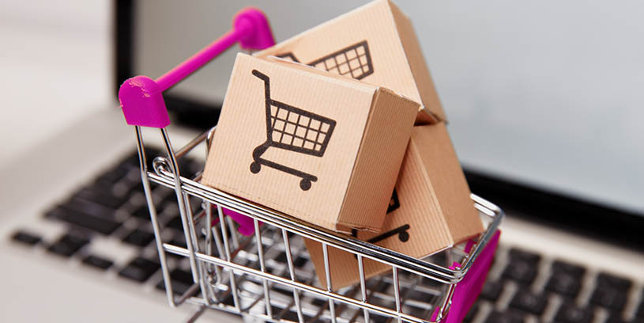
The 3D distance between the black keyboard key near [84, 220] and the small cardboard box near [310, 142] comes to 217 millimeters.
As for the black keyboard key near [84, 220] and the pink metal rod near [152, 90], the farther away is the black keyboard key.
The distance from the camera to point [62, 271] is 437 millimeters.
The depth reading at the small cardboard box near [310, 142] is 287 millimeters.
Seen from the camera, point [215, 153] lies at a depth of 299 millimeters.
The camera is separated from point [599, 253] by 473 millimeters.
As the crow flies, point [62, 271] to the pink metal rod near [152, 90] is 178 millimeters.
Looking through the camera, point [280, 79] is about 289 millimeters away.
